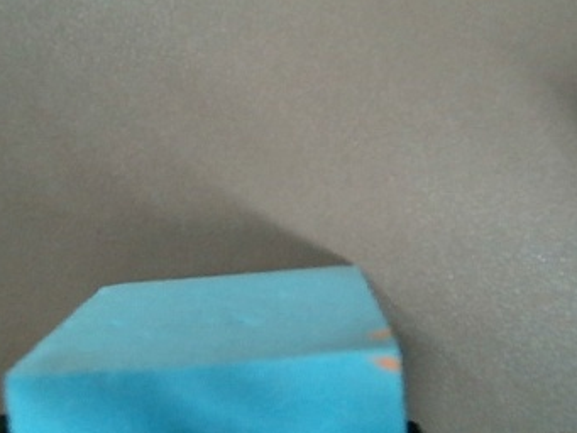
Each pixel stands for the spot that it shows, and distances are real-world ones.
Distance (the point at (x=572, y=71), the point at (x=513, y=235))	4 cm.
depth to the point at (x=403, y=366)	16 cm.
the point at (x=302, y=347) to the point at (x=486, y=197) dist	7 cm.
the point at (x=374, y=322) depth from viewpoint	11 cm.
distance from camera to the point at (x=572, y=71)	15 cm.
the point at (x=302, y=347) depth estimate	10 cm.
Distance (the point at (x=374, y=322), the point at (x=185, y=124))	7 cm.
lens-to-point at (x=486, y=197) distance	15 cm.
